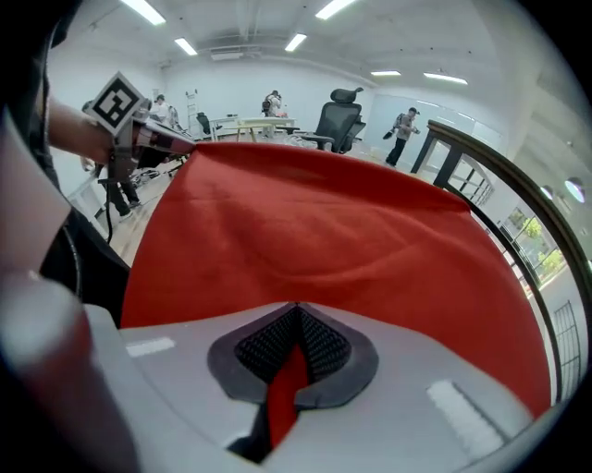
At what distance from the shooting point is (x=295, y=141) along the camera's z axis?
1.011 m

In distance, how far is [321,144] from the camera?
87.0 cm

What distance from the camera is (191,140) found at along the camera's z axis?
0.191 metres

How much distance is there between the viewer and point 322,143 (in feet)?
2.839

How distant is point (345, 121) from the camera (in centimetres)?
94.3

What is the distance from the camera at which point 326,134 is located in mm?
1132

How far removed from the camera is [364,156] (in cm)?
378.7

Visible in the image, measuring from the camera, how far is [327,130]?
111.6 centimetres

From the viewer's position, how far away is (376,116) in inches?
178.94
